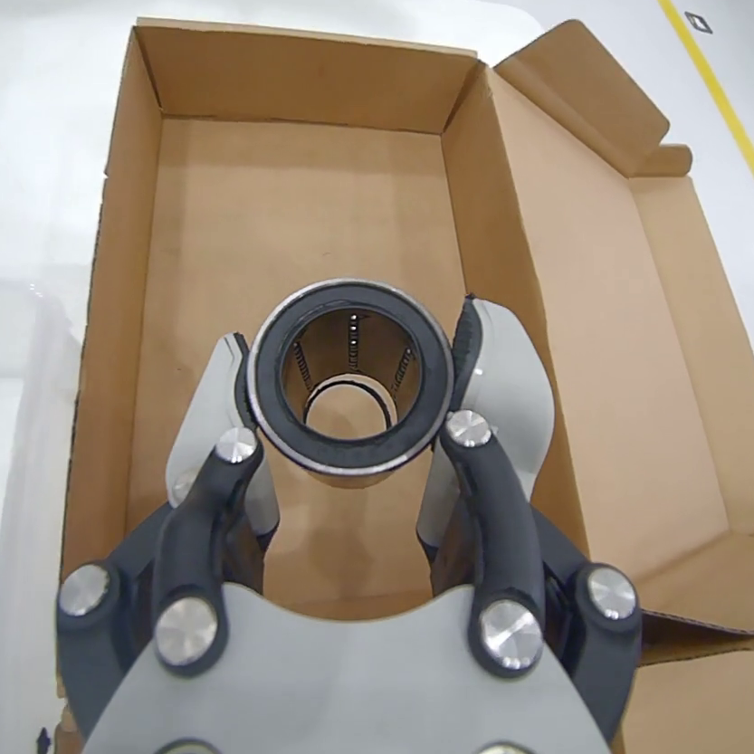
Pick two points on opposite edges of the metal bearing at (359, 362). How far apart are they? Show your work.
Physical size ≈ 5.1 cm
Edge pixels: (296, 464), (403, 293)
Size in the image = √((403 − 296)² + (464 − 293)²) = 202 px
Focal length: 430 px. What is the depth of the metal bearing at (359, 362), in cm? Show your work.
Depth = focal length × physical size ÷ size in the image = 430 × 5.1 ÷ 202 = 10.9 cm
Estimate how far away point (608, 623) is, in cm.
6.3
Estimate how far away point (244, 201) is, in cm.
28.6
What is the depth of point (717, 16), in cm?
179.9
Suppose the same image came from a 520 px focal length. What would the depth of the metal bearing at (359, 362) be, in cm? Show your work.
Depth = focal length × physical size ÷ size in the image = 520 × 5.1 ÷ 202 = 13.1 cm
